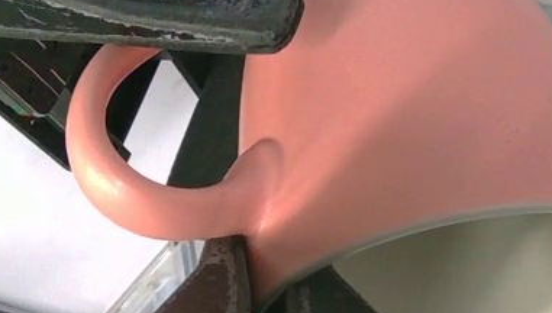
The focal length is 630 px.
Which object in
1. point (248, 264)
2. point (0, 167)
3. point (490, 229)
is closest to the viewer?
point (248, 264)

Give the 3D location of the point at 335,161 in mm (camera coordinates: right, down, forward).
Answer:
(10, 1, 100)

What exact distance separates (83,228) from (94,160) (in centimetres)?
68.6

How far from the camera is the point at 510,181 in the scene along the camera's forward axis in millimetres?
91

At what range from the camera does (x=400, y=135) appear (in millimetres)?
97

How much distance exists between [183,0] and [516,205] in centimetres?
6.5

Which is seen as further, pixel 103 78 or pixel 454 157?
pixel 103 78

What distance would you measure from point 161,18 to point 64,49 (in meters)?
0.066

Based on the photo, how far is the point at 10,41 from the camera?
0.151 m

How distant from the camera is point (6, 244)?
753 mm

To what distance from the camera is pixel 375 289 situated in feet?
0.498

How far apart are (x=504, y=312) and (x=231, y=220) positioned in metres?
0.078

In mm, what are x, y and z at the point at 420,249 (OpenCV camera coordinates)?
(37, 24, 159)

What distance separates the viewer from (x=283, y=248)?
10.2cm

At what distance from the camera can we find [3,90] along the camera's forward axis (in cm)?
15.3

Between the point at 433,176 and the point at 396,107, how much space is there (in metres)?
0.014

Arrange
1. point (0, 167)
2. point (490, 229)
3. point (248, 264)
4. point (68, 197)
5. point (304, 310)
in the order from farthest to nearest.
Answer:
point (68, 197) → point (0, 167) → point (490, 229) → point (248, 264) → point (304, 310)

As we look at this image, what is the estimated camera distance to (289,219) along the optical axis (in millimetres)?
102

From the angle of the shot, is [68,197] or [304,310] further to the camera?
[68,197]

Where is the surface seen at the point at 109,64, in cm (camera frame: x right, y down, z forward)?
(-3.5, -1.9, 13.1)

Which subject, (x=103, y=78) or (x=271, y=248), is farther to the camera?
(x=103, y=78)

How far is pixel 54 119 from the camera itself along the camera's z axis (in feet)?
0.560

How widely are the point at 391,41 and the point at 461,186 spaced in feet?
0.107
